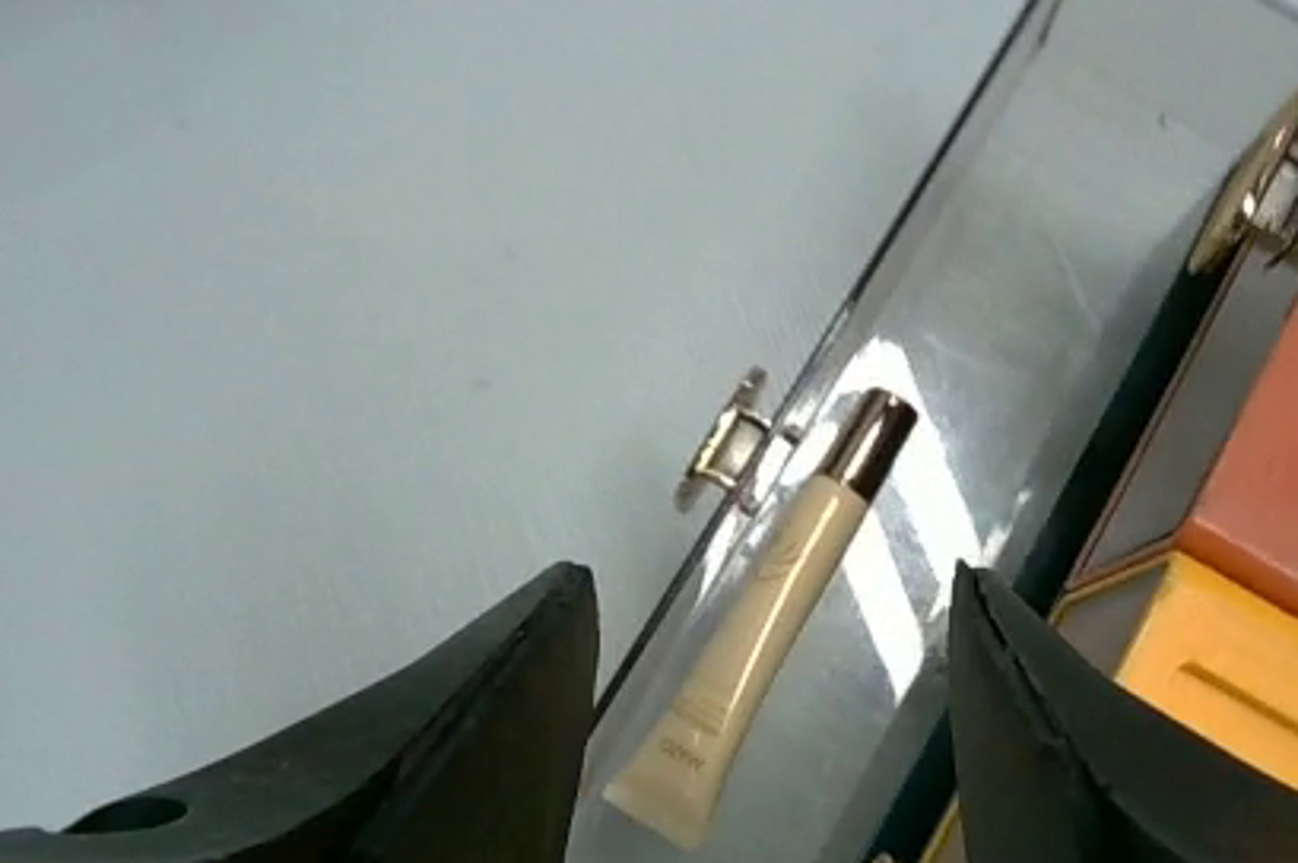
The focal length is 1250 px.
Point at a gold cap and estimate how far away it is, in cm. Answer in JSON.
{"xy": [874, 433], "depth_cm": 32.3}
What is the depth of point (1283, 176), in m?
0.240
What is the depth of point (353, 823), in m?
0.075
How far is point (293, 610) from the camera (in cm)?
40.2
